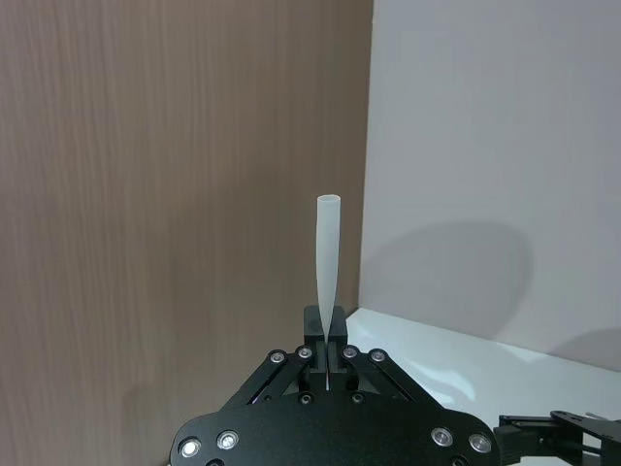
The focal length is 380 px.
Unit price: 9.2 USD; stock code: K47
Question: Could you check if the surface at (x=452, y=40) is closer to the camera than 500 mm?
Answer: No.

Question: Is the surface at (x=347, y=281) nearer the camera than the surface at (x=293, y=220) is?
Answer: No.

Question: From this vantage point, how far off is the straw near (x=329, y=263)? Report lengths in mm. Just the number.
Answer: 153

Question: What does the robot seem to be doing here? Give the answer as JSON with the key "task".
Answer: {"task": "holding a thin white tube upright in the gripper, perhaps to move or place it"}

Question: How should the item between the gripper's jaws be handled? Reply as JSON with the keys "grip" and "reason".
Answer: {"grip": "light and steady", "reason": "it looks thin and hollow, so squeezing hard could flatten it"}

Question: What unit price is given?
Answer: 9.2 USD

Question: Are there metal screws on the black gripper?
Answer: Yes, there are several.

